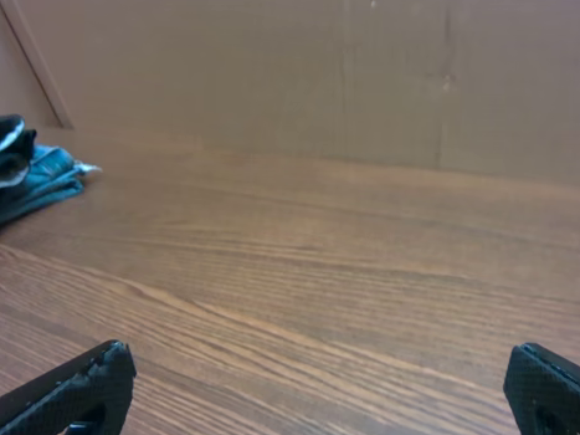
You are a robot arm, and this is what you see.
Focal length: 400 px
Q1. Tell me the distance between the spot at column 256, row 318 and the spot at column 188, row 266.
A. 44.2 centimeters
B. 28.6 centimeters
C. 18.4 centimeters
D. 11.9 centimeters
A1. D

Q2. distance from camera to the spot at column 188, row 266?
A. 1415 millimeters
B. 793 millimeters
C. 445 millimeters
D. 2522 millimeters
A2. C

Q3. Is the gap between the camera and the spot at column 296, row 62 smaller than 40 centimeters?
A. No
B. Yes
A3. A

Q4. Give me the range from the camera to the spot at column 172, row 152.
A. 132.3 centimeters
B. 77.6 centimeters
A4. B

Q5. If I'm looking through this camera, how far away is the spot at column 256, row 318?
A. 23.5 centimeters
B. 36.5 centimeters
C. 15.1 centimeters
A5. B

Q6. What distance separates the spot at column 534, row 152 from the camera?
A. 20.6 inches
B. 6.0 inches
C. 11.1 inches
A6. A

